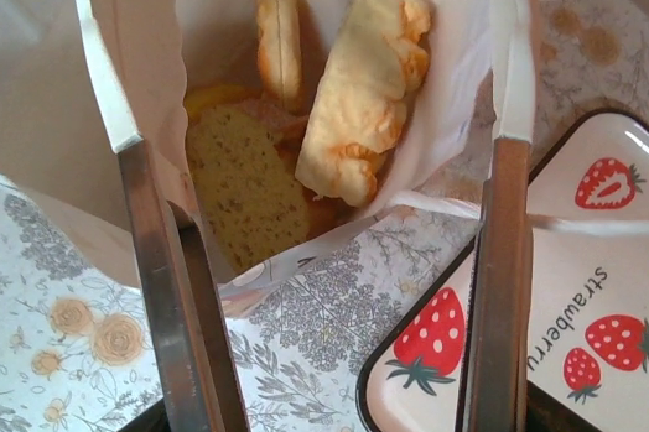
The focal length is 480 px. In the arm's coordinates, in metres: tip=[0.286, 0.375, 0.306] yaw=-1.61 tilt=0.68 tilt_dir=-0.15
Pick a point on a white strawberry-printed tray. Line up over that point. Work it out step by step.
White strawberry-printed tray: pixel (632, 319)
Where the gripper would land: (316, 359)
Gap right in the image ≈ 0.268 m
Gap up in the image ≈ 0.029 m
Image right, in the arm's axes = (cos(yaw), sin(yaw)) = (cos(-1.61), sin(-1.61)) = (-0.039, -0.999)
Image up, in the arm's axes = (-sin(yaw), cos(yaw)) = (0.999, -0.039)
Move = gap right × image right + gap up × image up = 0.268 × (-0.039, -0.999) + 0.029 × (0.999, -0.039) = (0.019, -0.269) m
Goal = tip + move = (0.286, 0.375) + (0.019, -0.269) = (0.305, 0.106) m
Length of the move = √(0.019² + (-0.269)²) = 0.270 m
Lined up before moving (within 0.02 m)? 0.270 ≥ 0.02, so no
